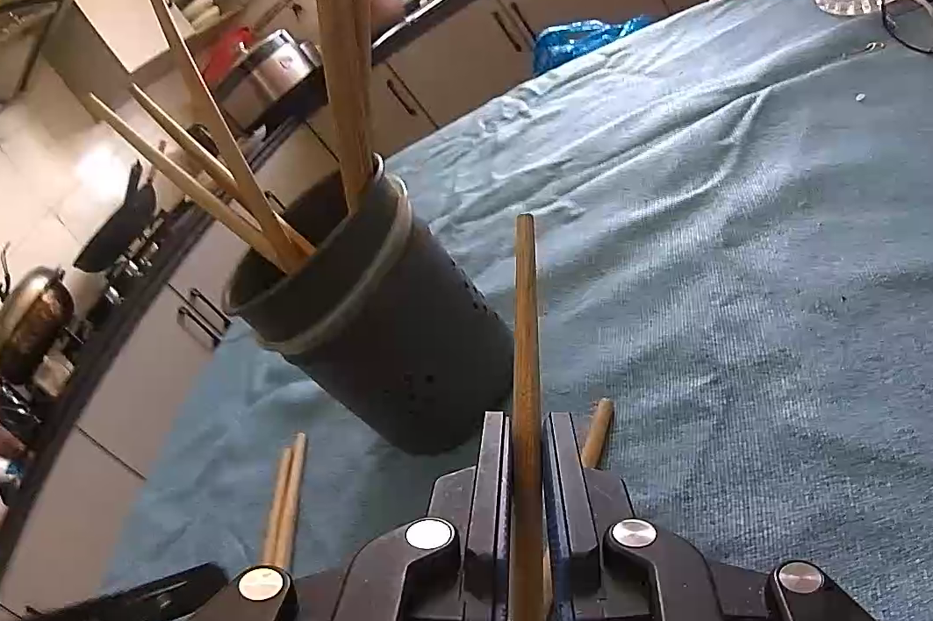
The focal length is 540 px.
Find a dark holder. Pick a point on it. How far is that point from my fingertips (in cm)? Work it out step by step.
Where the fingertips would meet: at (522, 436), depth: about 12.9 cm
Dark holder: at (383, 320), depth: about 17.8 cm
Forward = object depth - fingertip depth = 17.8 - 12.9 = 4.9 cm
Right of the fingertips: about -4.6 cm
Down from the fingertips: about -2.5 cm
Distance = sqrt(forward^2 + right^2 + down^2) = sqrt(4.9^2 + (-4.6)^2 + (-2.5)^2) = 7.2 cm
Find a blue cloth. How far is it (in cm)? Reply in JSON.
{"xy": [827, 304], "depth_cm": 16.0}
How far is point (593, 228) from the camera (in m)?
0.267
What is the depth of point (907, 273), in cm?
14.6
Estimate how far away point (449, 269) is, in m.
0.204
